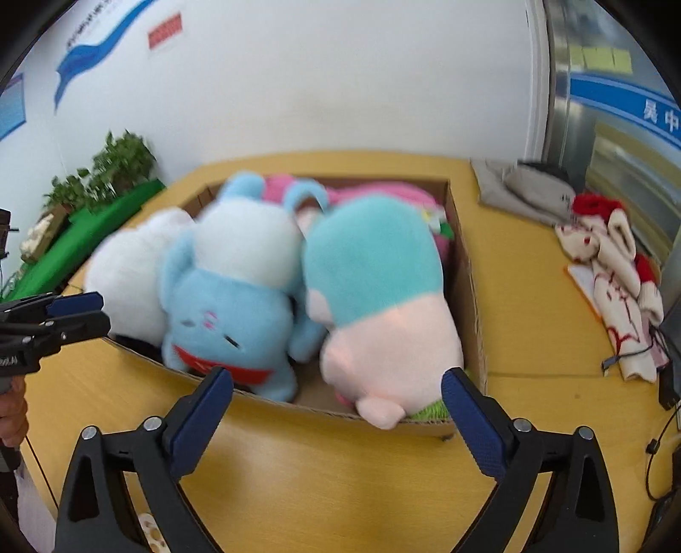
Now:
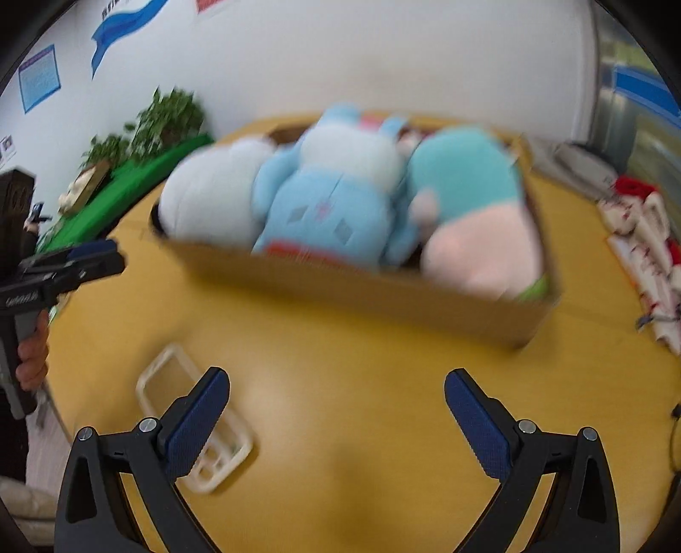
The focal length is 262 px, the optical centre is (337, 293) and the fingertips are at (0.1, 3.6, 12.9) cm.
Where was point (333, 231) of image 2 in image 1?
[225, 339]
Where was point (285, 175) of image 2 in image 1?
[185, 266]
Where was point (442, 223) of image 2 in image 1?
[335, 330]
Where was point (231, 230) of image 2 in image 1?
[145, 323]
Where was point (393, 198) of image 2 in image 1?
[288, 293]
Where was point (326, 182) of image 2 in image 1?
[213, 285]
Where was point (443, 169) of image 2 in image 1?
[337, 261]
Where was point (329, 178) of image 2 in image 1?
[217, 279]
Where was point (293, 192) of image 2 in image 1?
[184, 293]
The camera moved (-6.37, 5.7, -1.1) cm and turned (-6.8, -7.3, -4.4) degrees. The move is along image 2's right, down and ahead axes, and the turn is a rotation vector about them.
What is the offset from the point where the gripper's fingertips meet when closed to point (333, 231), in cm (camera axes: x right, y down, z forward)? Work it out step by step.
Same point in image 1: (225, 339)
Lens distortion: too large to triangulate
Depth ≈ 22.2 cm
Right of the camera = (x − centre x) × depth ÷ focal length = (333 − 337) × 22.2 ÷ 262 = -0.3 cm
Down from the camera = (y − centre y) × depth ÷ focal length = (231 − 293) × 22.2 ÷ 262 = -5.3 cm
Offset = (right, down, depth) − fingertips = (-0.3, -5.3, 22.2) − (0.1, 3.6, 12.9) = (-0.4, -8.9, 9.3) cm
Between the fingers? no
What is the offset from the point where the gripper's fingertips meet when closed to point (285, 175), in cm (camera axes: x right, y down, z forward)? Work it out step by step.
Same point in image 1: (185, 266)
Lens distortion: too large to triangulate
Depth ≈ 26.7 cm
Right of the camera ≈ -5.8 cm
Down from the camera ≈ -13.2 cm
Offset = (right, down, depth) − fingertips = (-5.8, -13.2, 26.7) − (0.1, 3.6, 12.9) = (-5.9, -16.8, 13.8) cm
Between the fingers? no
